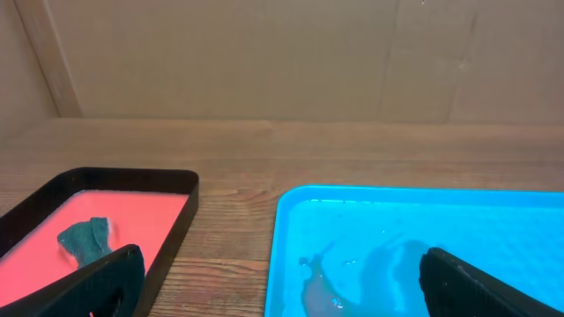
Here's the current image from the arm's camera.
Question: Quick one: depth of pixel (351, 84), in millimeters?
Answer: 581 millimeters

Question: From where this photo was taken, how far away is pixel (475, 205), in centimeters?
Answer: 36.6 centimeters

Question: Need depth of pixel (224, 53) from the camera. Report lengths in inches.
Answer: 22.2 inches

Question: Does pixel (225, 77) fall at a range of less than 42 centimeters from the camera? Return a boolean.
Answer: false

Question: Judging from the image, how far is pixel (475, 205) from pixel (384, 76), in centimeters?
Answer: 30.8 centimeters

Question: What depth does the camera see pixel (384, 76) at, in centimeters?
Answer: 57.1 centimeters

